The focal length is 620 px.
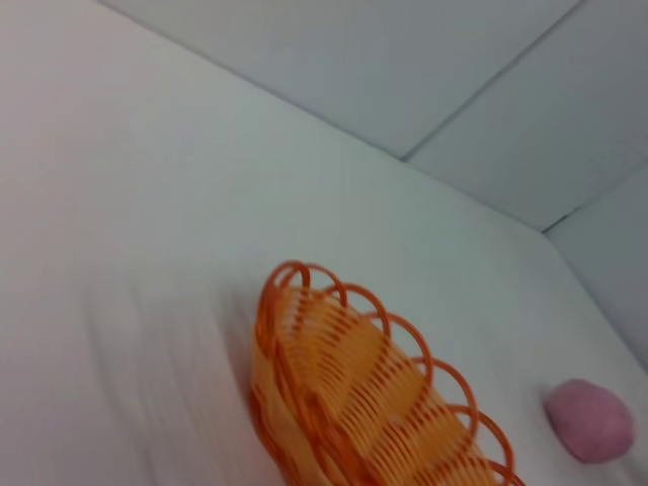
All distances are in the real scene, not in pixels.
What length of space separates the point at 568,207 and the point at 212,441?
29.42 inches

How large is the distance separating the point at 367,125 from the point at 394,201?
0.081 metres

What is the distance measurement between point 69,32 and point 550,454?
41.0 centimetres

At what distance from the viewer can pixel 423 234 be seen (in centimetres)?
54.4

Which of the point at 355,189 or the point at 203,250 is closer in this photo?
the point at 203,250

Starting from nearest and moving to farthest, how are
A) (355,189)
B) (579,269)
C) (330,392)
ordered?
(330,392), (355,189), (579,269)

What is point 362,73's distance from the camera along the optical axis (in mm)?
514

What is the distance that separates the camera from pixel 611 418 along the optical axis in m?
0.446

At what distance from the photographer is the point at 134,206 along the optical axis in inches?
11.31

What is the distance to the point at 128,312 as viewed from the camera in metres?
0.244

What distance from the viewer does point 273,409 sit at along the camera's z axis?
0.802ft

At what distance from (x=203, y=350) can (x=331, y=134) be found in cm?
31.9

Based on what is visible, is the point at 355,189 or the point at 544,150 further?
the point at 544,150

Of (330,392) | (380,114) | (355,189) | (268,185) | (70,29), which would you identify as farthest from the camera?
(380,114)

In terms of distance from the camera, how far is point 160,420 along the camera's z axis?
0.730 ft

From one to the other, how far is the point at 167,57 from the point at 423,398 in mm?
270

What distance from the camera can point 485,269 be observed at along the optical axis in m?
0.603

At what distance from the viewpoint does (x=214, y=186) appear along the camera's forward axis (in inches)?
13.61

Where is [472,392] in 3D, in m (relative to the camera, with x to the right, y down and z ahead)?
(0.103, 0.097, 0.411)

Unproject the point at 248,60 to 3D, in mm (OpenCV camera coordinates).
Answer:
(-51, -139, 464)

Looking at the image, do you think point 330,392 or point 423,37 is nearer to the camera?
point 330,392

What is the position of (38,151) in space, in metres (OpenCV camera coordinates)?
(-0.119, -0.041, 0.266)

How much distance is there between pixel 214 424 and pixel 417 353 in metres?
0.187
